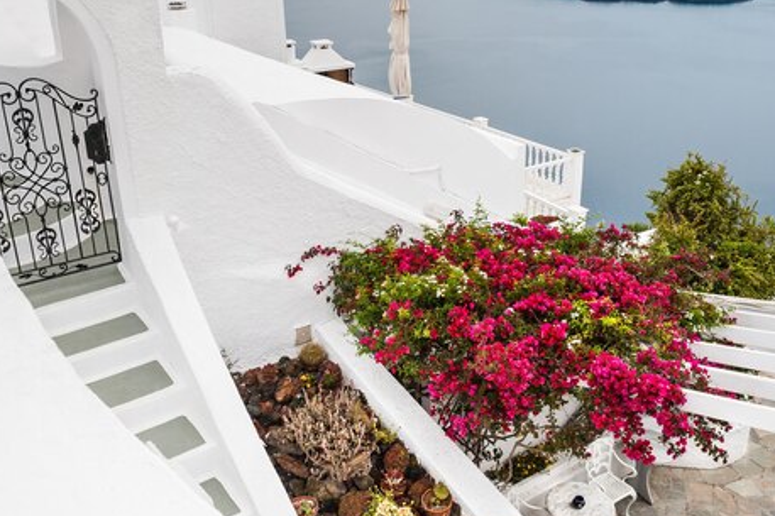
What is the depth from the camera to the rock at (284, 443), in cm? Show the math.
Edges: (262, 435), (301, 453)
True size parallel to the image plane: about 37.1 cm
Size in pixels = sqrt((301 - 262)^2 + (453 - 435)^2) = 43 px
Focal length: about 710 px
Distance from the camera = focal length * true size / size in pixels = 710 * 37.1 / 43 = 612.6 cm
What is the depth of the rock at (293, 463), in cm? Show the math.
Edges: (271, 458), (310, 471)
True size parallel to the image plane: about 34.0 cm
Size in pixels = sqrt((310 - 271)^2 + (471 - 458)^2) = 41 px
Distance from the camera = focal length * true size / size in pixels = 710 * 34.0 / 41 = 588.8 cm
